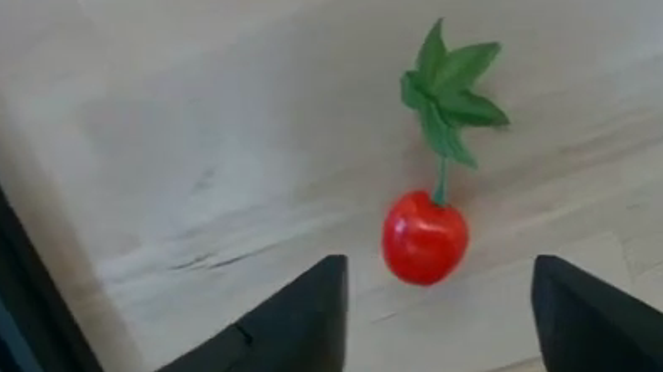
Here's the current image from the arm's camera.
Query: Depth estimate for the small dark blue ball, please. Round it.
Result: Not in frame
